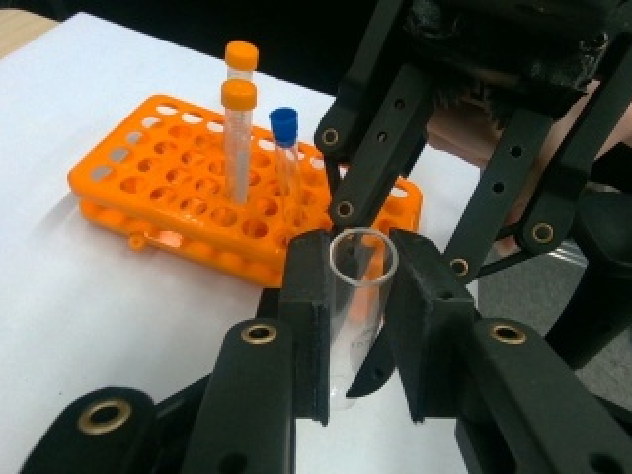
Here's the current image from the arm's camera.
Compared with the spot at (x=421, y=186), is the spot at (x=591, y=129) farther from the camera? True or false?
false

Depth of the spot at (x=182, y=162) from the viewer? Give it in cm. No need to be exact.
Depth: 32 cm.

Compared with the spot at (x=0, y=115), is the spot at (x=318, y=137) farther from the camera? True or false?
false

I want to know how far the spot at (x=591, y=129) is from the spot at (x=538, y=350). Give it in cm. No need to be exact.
It comes to 7 cm.

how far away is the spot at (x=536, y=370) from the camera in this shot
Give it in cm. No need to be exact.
Roughly 6 cm.

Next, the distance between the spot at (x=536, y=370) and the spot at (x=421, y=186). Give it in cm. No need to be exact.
38 cm or so.

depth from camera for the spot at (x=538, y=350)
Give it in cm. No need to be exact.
Depth: 7 cm.

